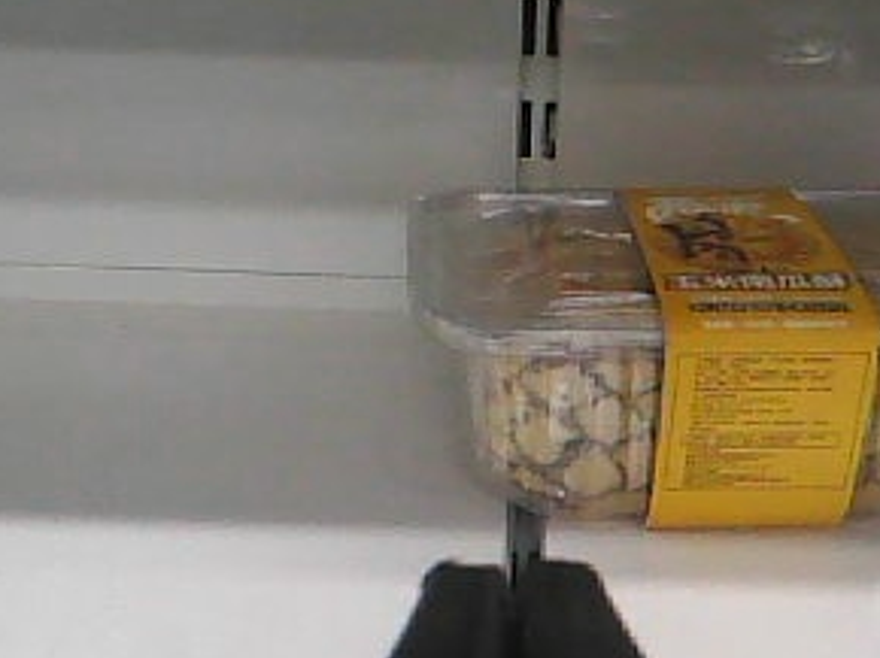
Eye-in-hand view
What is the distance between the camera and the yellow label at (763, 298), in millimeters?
520 mm
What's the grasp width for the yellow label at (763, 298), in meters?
0.073 m
